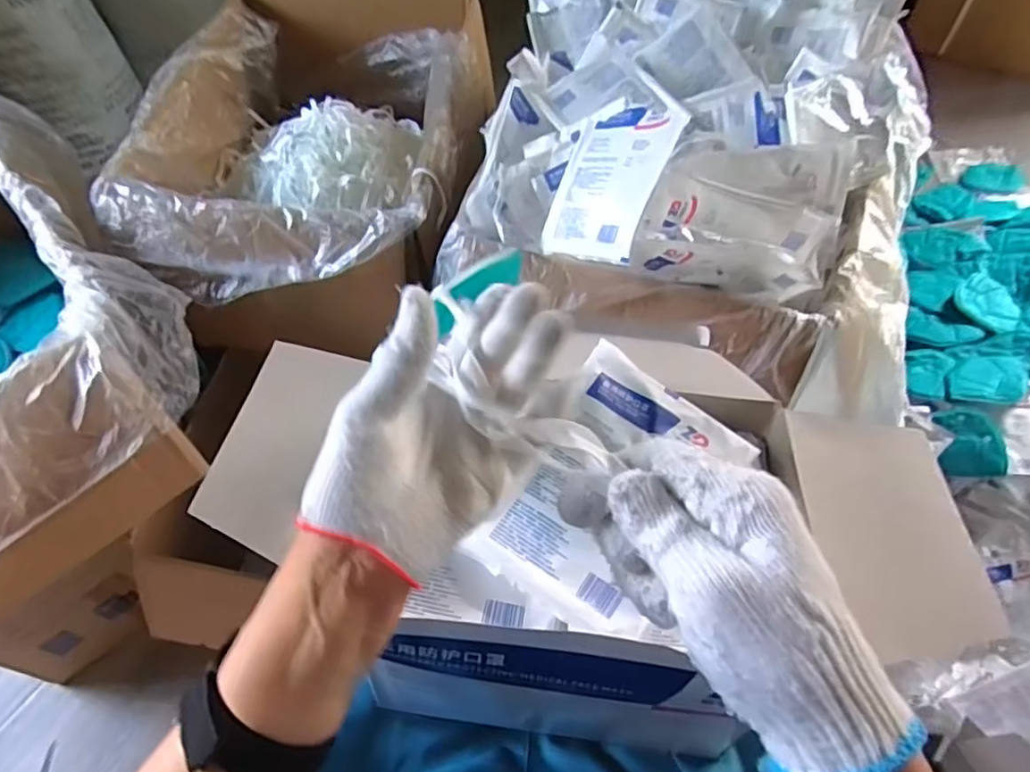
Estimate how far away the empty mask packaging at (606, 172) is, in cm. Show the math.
Opposite edges: (645, 104), (579, 260)
Physical size ≈ 17.2 cm
Size in the image = √((645 - 579)² + (260 - 104)²) = 169 px
Focal length ≈ 620 px
Distance from the camera = focal length × physical size / size in the image = 620 × 17.2 / 169 = 63.1 cm
